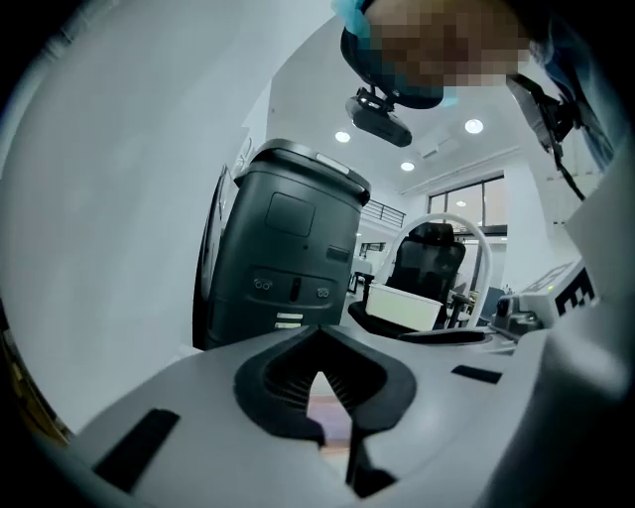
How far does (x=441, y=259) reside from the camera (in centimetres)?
86.9

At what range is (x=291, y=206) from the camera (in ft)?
1.560

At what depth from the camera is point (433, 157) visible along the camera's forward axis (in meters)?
3.756

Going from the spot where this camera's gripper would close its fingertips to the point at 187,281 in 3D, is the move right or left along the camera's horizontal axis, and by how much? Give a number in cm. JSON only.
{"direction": "left", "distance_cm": 20.0}

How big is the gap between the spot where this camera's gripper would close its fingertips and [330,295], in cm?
48.2

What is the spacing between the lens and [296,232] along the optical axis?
19.24 inches

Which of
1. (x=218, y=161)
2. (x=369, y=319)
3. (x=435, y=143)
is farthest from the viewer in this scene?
(x=435, y=143)

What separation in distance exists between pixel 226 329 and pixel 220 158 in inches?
19.77

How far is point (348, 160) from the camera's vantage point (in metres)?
5.299

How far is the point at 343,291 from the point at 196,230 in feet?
1.826

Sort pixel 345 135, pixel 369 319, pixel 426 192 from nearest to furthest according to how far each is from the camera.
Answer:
pixel 369 319 → pixel 345 135 → pixel 426 192

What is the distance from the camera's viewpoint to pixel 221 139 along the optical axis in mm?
158

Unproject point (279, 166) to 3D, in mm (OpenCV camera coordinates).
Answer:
(-131, -294, 453)

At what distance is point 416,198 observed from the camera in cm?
570.4

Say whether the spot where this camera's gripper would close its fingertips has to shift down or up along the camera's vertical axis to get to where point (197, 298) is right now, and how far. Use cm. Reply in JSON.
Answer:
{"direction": "down", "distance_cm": 15.8}

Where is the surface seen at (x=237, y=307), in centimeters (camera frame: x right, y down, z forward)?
(-26.2, 17.5, 43.6)

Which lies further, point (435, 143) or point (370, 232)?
point (370, 232)

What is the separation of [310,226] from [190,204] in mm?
384

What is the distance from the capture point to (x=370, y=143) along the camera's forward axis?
4.256m

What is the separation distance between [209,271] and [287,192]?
2.015ft

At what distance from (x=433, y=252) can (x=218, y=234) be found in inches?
55.81

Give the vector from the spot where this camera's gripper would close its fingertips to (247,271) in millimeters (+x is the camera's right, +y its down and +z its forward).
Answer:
(-230, 3, 332)

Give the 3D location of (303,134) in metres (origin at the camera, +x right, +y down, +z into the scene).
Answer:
(-0.548, -4.295, 4.542)

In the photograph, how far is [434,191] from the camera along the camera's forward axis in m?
4.919

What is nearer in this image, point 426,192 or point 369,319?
point 369,319

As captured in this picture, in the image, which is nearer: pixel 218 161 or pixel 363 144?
pixel 218 161

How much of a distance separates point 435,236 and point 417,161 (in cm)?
523.9
